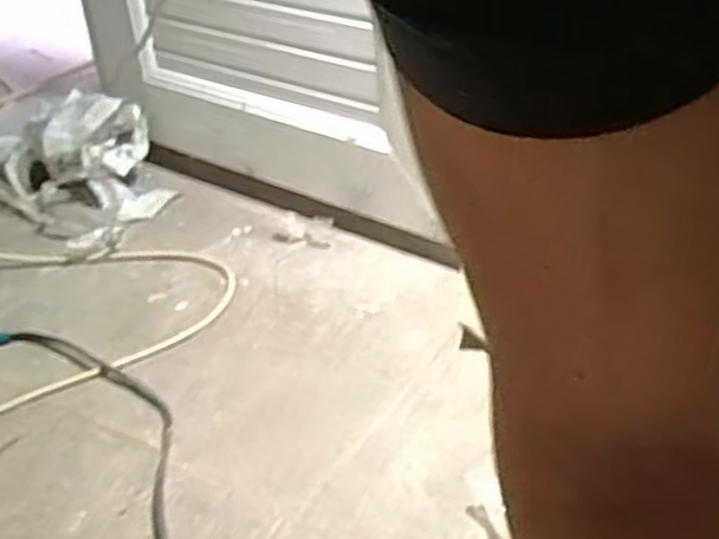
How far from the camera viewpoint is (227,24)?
117.4 cm

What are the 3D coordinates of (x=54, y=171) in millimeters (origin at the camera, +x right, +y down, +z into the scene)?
(-429, -138, 1344)

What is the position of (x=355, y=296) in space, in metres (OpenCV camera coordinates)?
(-0.005, 0.030, 1.055)

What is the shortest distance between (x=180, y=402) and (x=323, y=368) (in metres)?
0.145

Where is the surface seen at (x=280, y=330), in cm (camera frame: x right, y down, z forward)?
(-8.5, 6.6, 101.8)

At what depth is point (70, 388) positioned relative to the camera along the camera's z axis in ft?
3.130

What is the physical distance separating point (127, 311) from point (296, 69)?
36.0cm

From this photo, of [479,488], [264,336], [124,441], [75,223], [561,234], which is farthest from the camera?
[75,223]

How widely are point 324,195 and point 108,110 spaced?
1.281 feet

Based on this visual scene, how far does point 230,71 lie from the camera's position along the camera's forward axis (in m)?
1.234

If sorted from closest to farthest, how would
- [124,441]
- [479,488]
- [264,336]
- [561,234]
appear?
[561,234]
[479,488]
[124,441]
[264,336]

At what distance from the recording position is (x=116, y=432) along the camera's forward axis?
892 millimetres

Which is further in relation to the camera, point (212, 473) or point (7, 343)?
point (7, 343)

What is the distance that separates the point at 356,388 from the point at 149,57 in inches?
25.17

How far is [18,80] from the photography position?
6.193 feet

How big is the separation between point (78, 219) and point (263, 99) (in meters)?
0.294

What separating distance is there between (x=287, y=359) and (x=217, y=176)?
41.9 cm

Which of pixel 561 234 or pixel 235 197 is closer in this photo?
pixel 561 234

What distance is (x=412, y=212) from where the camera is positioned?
1091 mm

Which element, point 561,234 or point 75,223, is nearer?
point 561,234

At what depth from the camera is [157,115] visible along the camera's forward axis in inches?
53.69

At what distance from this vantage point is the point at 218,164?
1.299 m

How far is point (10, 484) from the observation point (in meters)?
0.841
